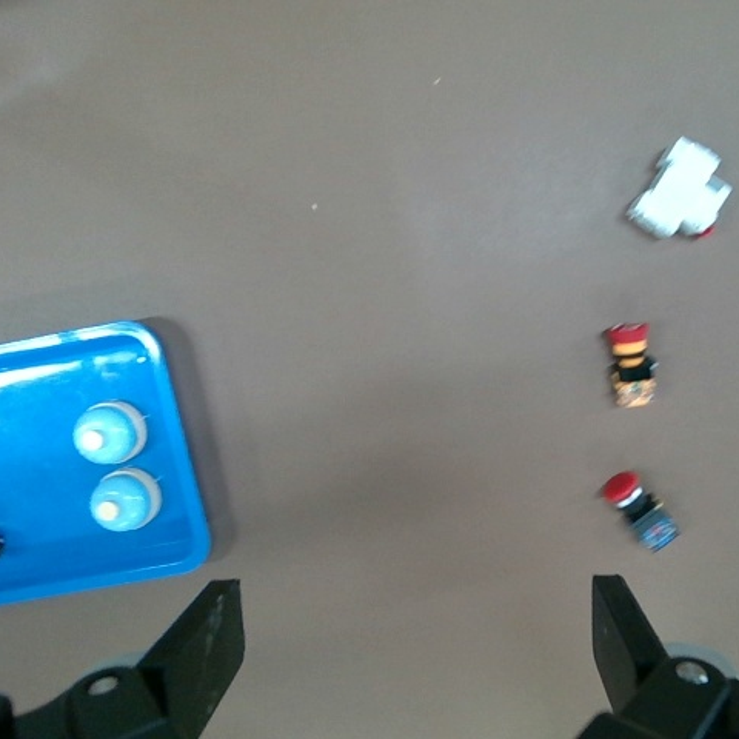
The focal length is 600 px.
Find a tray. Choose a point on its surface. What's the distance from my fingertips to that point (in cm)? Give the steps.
Where the fingertips would meet: at (417, 588), depth ~ 16.4 cm
Tray: at (26, 485), depth ~ 62.9 cm
Ahead = object depth - fingertip depth = 62.9 - 16.4 = 46.5 cm
Right of the fingertips ~ -44.7 cm
Down from the fingertips ~ 6.2 cm
Total distance = sqrt(ahead**2 + right**2 + down**2) = sqrt(46.5**2 + (-44.7)**2 + 6.2**2) = 64.8 cm
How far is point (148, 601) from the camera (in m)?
0.645
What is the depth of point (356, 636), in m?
0.644
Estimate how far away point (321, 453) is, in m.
0.617
